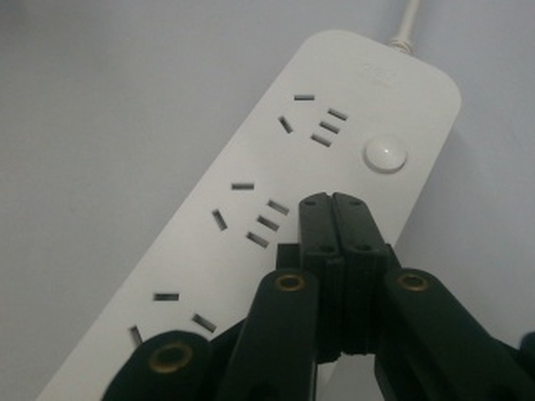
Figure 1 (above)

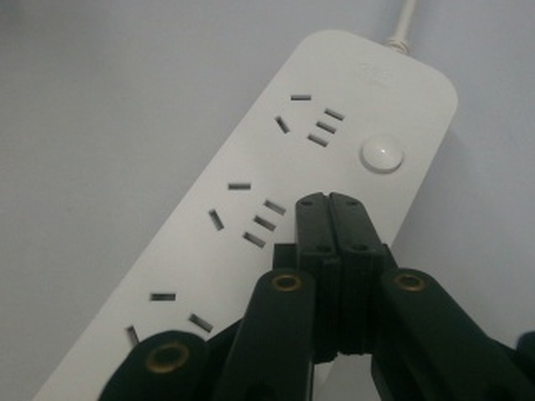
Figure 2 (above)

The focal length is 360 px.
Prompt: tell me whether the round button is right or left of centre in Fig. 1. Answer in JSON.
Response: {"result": "right"}

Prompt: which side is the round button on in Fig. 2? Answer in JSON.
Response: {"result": "right"}

